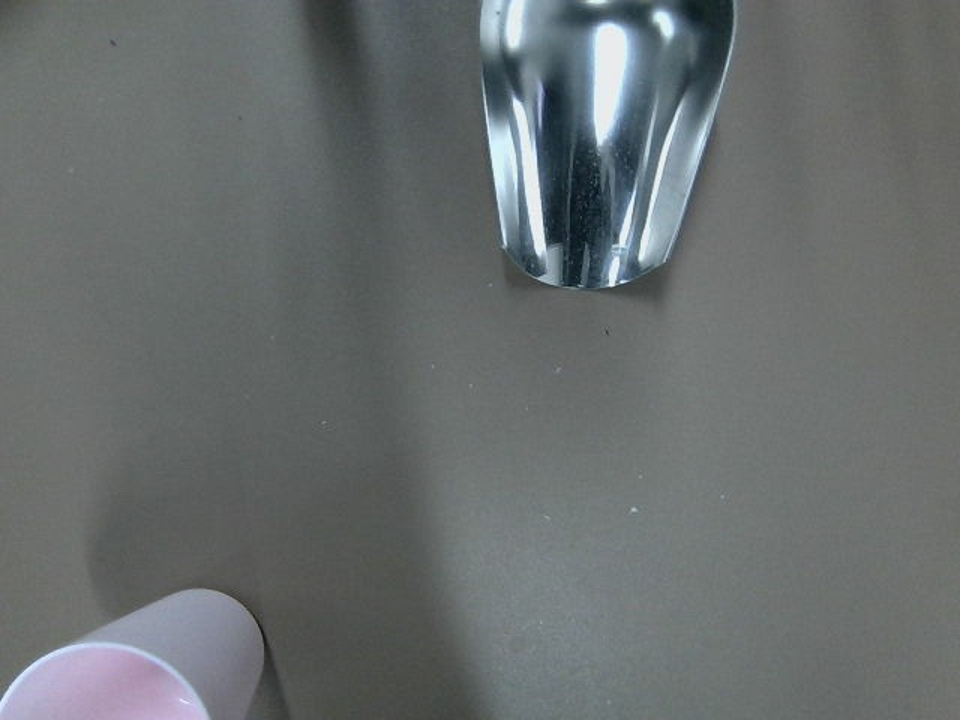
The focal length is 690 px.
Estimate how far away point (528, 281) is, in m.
0.304
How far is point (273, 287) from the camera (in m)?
0.306
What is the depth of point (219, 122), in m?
0.304
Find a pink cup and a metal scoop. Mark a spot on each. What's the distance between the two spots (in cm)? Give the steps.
Pink cup: pixel (129, 677), depth ≈ 29.5 cm
Metal scoop: pixel (608, 135), depth ≈ 27.2 cm
Difference in the image plane ≈ 30.0 cm
Depth difference = 29.5 - 27.2 = 2.3 cm
Distance = √(difference in the image plane² + depth difference²) = √(30.0² + 2.3²) = 30.1 cm
